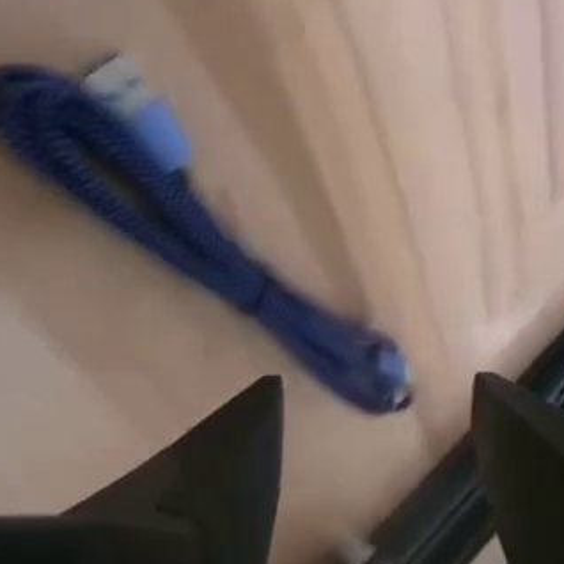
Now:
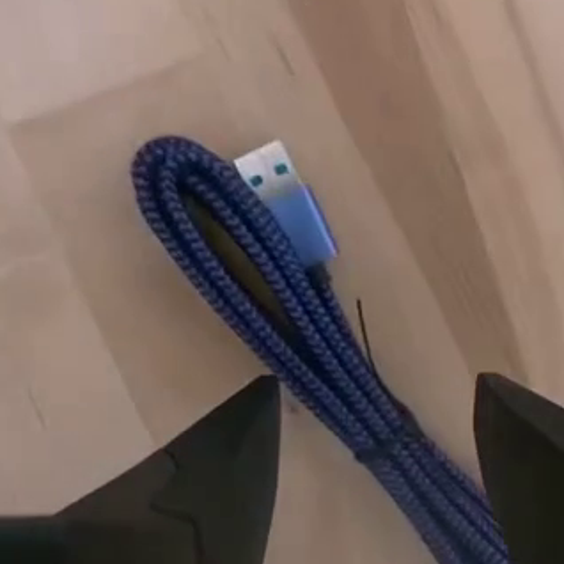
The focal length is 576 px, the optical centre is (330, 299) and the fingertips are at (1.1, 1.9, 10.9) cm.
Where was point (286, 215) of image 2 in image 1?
[146, 129]
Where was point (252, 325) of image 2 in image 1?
[139, 230]
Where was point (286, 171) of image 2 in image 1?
[140, 85]
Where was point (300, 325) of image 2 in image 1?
[180, 223]
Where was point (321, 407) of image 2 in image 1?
[207, 283]
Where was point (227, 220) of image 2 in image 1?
[116, 155]
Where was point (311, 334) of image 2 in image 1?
[190, 229]
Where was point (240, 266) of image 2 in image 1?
[128, 185]
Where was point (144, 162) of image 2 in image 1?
[17, 95]
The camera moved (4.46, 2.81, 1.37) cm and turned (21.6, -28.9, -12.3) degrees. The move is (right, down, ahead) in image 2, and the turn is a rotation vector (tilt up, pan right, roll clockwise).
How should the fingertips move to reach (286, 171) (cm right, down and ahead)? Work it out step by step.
In image 1: (140, 85)
Lens distortion: small
Corrected for the turn = (140, 85) rotated by (-21.6, 28.9, 12.3) degrees = (465, 314)
Parallax in x = 465 − 286 = 179 px
Pixels from centre = 465 − 330 = 135 px
Depth = (focal length × move right − pixels from centre × move ahead) ÷ parallax = (576 × 4.46 − 135 × 1.37) ÷ 179 = (2568.96 − 184.95) ÷ 179 = 2384.01 ÷ 179 = 13.3 cm
Right of the camera = (x − centre x) × depth ÷ focal length = (286 − 330) × 13.3 ÷ 576 = -1.0 cm
Down from the camera = (y − centre y) × depth ÷ focal length = (171 − 299) × 13.3 ÷ 576 = -3.0 cm
Offset = (right, down, depth) − fingertips = (-1.0, -3.0, 13.3) − (1.1, 1.9, 10.9) = (-2.1, -4.9, 2.4) cm
Between the fingers? no
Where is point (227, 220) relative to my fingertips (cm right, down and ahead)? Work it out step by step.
In image 1: (116, 155)
Lens distortion: small
Corrected for the turn = (116, 155) rotated by (-21.6, 28.9, 12.3) degrees = (429, 371)
Parallax in x = 429 − 227 = 202 px
Pixels from centre = 429 − 330 = 99 px
Depth = (focal length × move right − pixels from centre × move ahead) ÷ parallax = (576 × 4.46 − 99 × 1.37) ÷ 202 = (2568.96 − 135.63) ÷ 202 = 2433.33 ÷ 202 = 12.0 cm
Right of the camera = (x − centre x) × depth ÷ focal length = (227 − 330) × 12.0 ÷ 576 = -2.1 cm
Down from the camera = (y − centre y) × depth ÷ focal length = (220 − 299) × 12.0 ÷ 576 = -1.6 cm
Offset = (right, down, depth) − fingertips = (-2.1, -1.6, 12.0) − (1.1, 1.9, 10.9) = (-3.2, -3.5, 1.1) cm
Between the fingers? no
